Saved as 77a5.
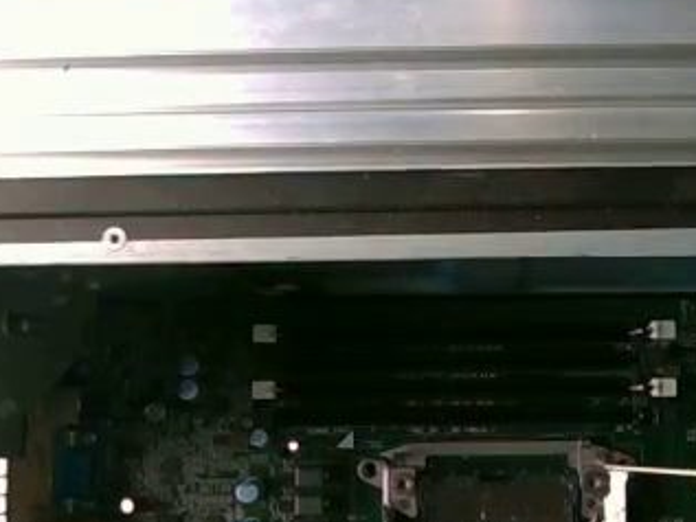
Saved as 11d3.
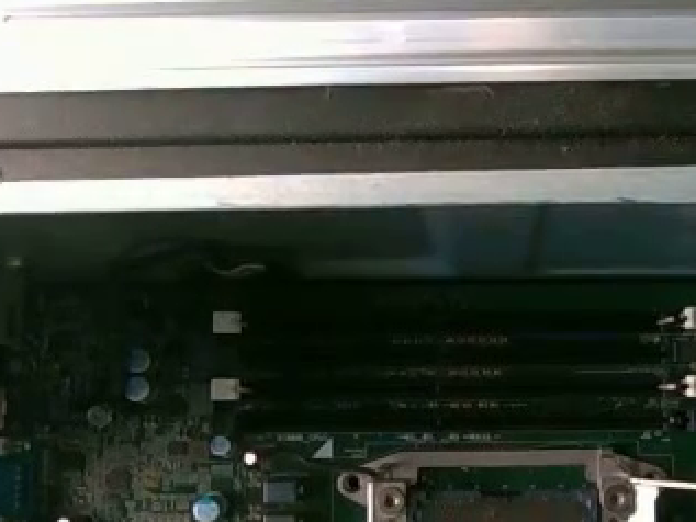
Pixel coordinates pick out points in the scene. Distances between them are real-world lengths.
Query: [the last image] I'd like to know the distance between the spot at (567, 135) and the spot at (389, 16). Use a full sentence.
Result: The 3D distance between the spot at (567, 135) and the spot at (389, 16) comes to 19.4 cm.
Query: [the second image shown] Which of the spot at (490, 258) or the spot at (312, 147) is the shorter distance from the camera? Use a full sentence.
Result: Measured from the camera, the closer of the spot at (490, 258) and the spot at (312, 147) is the spot at (312, 147).
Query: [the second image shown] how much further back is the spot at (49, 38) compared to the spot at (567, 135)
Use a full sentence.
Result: Seen from the camera, the spot at (49, 38) lies further off than the spot at (567, 135) by about 20.0 cm.
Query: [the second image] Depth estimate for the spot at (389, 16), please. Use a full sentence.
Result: The spot at (389, 16) has a depth from the camera of 31.0 cm.
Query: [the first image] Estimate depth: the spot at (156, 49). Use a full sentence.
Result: From where the picture was taken, the spot at (156, 49) is about 37.7 cm away.
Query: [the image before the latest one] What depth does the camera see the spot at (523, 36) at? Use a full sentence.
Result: From the lens, the spot at (523, 36) is about 35.3 cm away.
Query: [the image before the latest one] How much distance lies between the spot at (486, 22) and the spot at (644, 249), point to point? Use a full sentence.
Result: The 3D distance between the spot at (486, 22) and the spot at (644, 249) comes to 20.6 cm.
